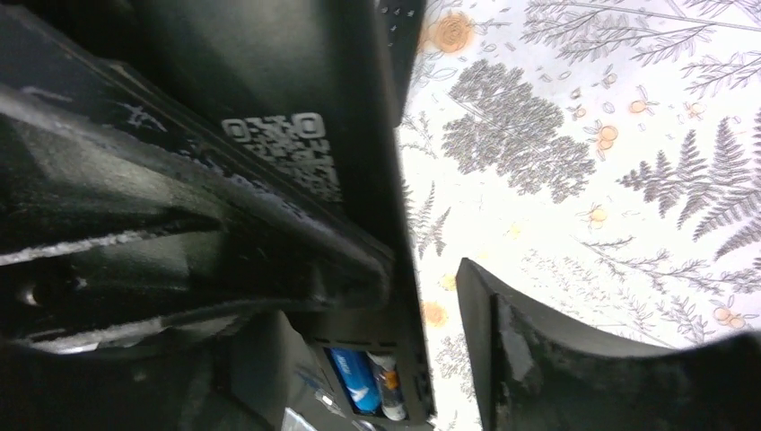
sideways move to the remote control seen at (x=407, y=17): Right by 2.0 cm.
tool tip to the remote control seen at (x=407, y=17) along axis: 24.8 cm.
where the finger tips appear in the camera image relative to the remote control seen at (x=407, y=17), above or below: Below.
